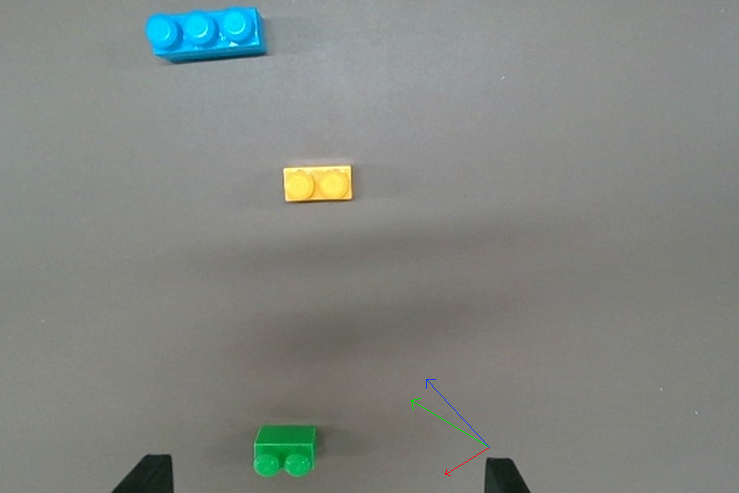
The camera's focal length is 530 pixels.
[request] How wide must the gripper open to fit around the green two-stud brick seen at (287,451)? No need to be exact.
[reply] 6 centimetres
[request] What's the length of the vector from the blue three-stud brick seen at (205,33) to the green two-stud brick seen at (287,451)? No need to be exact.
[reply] 41 centimetres
